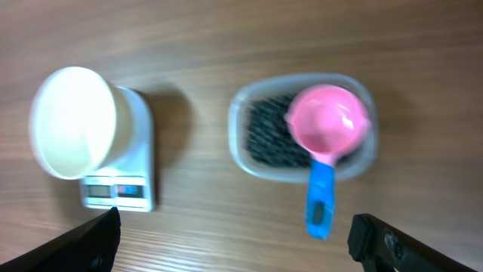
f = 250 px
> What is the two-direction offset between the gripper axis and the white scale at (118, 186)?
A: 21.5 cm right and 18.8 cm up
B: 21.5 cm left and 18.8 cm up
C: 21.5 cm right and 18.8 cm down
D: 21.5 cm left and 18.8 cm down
D
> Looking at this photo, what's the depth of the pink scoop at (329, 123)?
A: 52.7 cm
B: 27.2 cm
B
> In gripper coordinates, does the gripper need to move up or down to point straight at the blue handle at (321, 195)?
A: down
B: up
A
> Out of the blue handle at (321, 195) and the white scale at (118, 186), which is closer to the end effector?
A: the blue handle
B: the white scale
A
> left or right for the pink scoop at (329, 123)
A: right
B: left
A
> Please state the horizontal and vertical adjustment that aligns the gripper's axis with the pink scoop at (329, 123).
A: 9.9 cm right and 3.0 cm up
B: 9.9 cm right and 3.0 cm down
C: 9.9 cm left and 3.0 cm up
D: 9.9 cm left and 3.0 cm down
B
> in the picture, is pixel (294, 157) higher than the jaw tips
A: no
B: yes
B
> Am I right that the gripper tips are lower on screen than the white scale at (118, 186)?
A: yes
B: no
A
